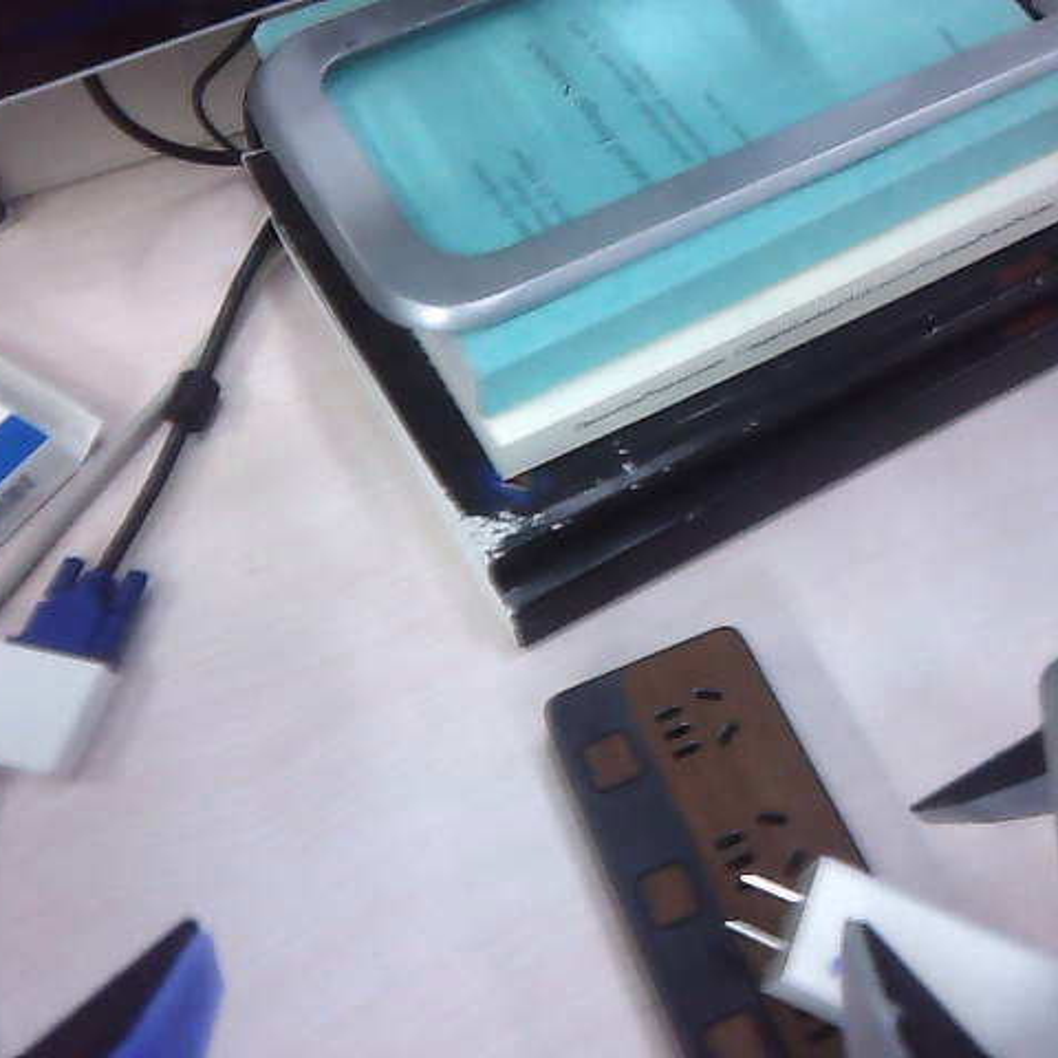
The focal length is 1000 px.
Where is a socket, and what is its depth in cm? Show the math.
Location: (697, 787)
Edge pixels: (622, 908), (838, 813)
Size in pixels = sqrt((838 - 622)**2 + (908 - 813)**2) = 236 px
Real size ~ 7.0 cm
Distance = focal length * real size / size in pixels = 1000 * 7.0 / 236 = 29.7 cm
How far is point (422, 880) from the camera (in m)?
0.319
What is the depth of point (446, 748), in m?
0.339
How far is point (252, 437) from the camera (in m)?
0.398
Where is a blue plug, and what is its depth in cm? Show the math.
Location: (84, 616)
Edge pixels: (69, 653), (88, 571)
Size in pixels = sqrt((88 - 69)**2 + (653 - 571)**2) = 84 px
Real size ~ 3.0 cm
Distance = focal length * real size / size in pixels = 1000 * 3.0 / 84 = 35.7 cm
